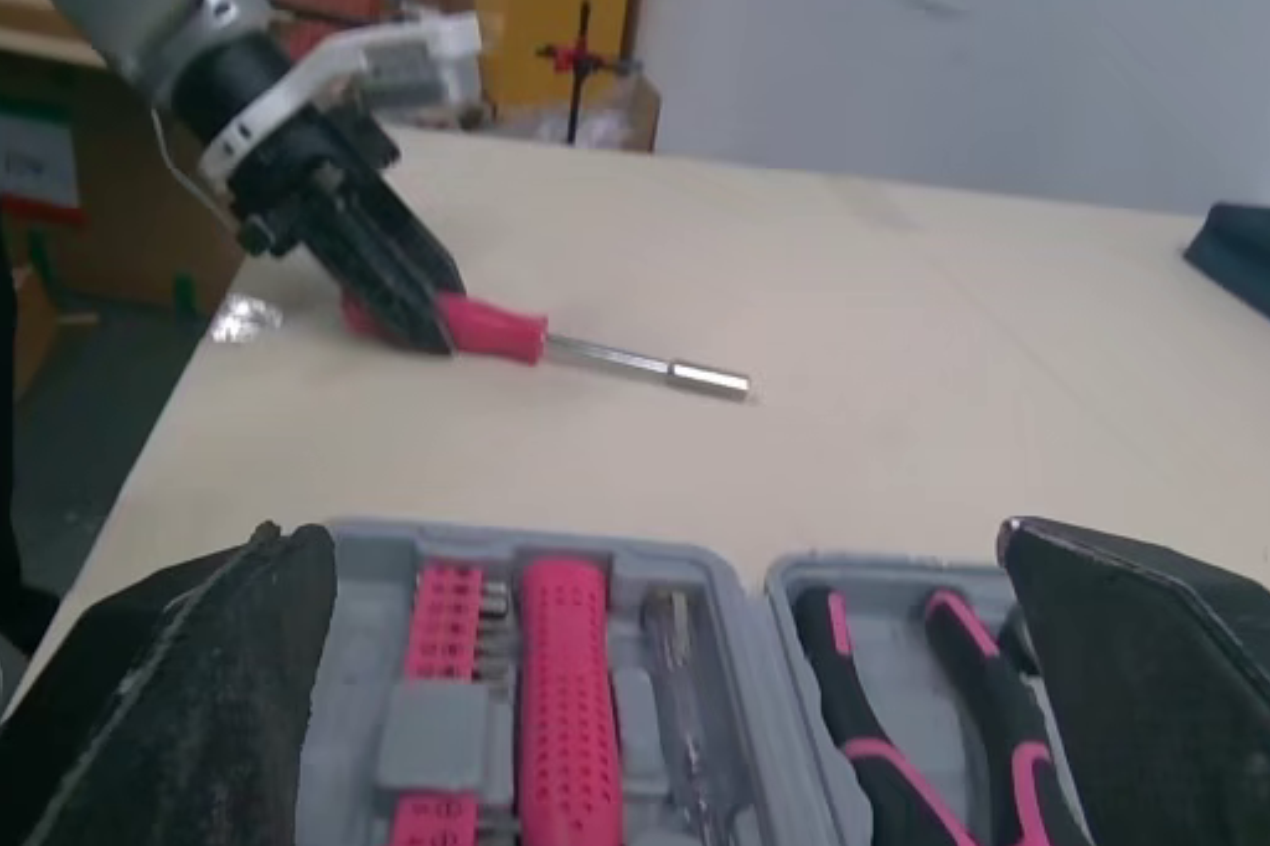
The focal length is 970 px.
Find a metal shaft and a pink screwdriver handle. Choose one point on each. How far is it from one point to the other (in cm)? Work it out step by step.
Metal shaft: pixel (675, 373), depth ≈ 41.1 cm
Pink screwdriver handle: pixel (571, 795), depth ≈ 19.7 cm
Difference across the image ≈ 10.9 cm
Depth difference = 41.1 - 19.7 = 21.4 cm
Straight-line distance = √(difference across the image² + depth difference²) = √(10.9² + 21.4²) = 24.0 cm
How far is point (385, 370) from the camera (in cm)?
38.3
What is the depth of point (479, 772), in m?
0.20
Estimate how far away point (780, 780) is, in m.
0.21
